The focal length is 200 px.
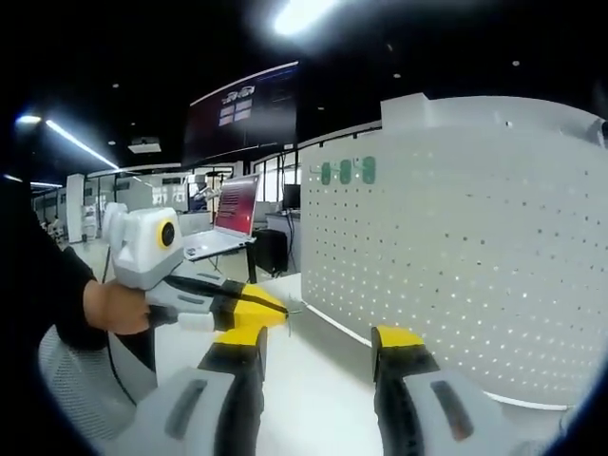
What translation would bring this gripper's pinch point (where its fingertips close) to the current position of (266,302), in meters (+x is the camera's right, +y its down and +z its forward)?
(-0.057, 0.010, 0.049)

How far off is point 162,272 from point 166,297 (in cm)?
3.0

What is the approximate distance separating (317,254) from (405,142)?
0.916 feet

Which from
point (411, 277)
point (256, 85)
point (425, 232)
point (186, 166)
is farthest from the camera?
point (186, 166)

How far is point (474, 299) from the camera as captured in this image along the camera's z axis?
185mm

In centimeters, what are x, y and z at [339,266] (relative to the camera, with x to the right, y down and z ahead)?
(4.7, 6.3, 37.7)

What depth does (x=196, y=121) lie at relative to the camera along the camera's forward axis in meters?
0.692

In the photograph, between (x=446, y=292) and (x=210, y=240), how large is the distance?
0.768m

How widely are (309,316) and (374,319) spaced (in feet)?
0.573

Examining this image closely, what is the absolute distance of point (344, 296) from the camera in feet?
1.231

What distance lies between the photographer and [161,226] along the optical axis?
138 mm

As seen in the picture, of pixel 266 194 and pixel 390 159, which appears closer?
pixel 390 159

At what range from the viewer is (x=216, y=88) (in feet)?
2.177

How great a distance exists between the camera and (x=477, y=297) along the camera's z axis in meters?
0.182

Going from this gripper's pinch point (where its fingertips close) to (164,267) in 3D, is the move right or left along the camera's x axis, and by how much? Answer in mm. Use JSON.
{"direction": "left", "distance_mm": 152}

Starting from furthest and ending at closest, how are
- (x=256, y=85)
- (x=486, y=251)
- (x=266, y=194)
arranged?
(x=266, y=194), (x=256, y=85), (x=486, y=251)

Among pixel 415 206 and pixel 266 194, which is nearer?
pixel 415 206

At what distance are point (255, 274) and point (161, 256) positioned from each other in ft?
2.502

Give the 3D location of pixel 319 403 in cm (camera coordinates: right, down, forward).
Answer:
(0.6, 23.8, 20.7)

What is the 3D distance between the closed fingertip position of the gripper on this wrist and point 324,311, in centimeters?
32.6

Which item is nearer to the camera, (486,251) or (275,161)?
(486,251)

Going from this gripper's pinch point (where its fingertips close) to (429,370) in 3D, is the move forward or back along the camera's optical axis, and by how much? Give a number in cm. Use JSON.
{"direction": "back", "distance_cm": 8.0}

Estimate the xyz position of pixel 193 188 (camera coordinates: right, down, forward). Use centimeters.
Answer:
(-353.8, -129.7, 498.4)

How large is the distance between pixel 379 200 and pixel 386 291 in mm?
143

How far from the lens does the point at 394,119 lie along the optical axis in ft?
7.968

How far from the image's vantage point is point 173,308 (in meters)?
0.126

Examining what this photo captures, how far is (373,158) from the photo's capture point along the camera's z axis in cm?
28.9
